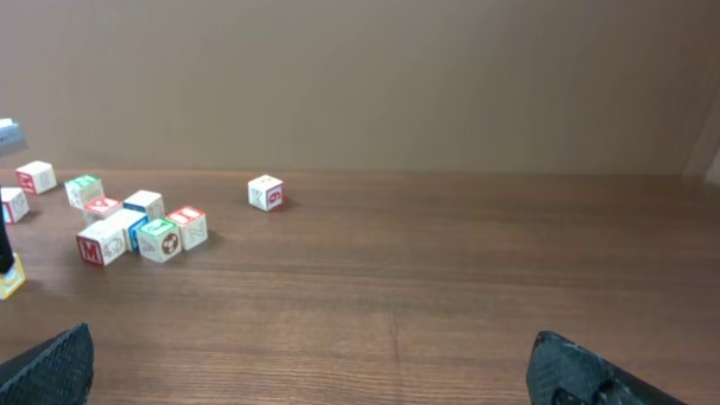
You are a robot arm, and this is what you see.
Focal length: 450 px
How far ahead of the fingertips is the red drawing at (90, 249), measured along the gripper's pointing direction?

29.1 centimetres

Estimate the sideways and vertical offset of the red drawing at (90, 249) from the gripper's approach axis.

Left 21.2 centimetres, then down 16.0 centimetres

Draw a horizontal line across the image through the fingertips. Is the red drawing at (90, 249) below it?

No

